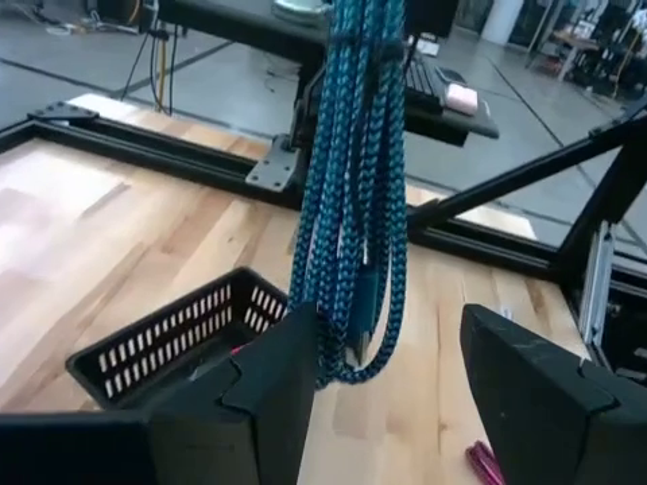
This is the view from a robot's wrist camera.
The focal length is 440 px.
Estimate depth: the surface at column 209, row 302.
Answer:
About 362 mm
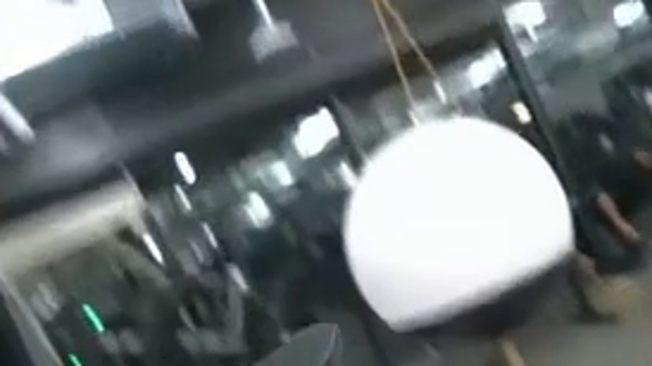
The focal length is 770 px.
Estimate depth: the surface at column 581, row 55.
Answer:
About 4658 mm
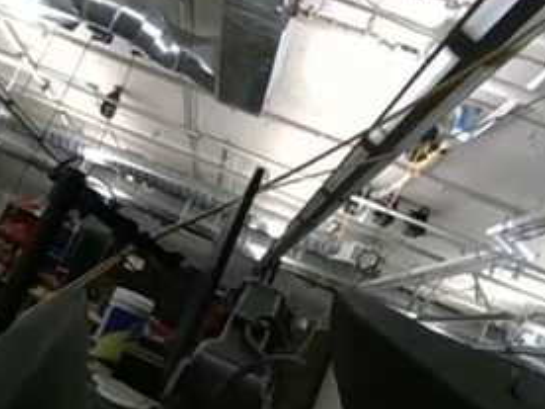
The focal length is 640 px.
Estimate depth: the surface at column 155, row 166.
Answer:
About 5101 mm
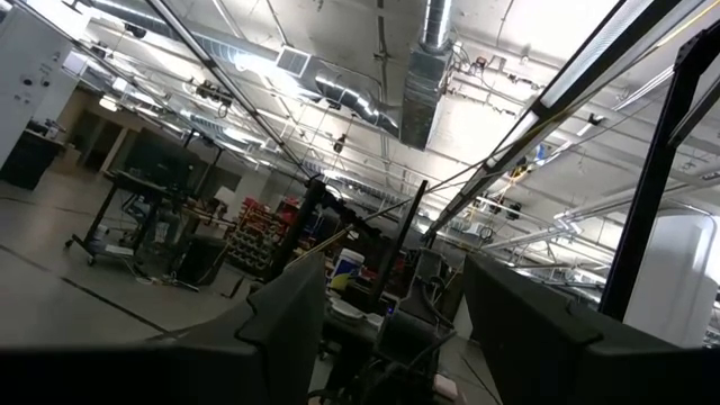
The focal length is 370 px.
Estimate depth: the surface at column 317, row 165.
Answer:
About 5173 mm
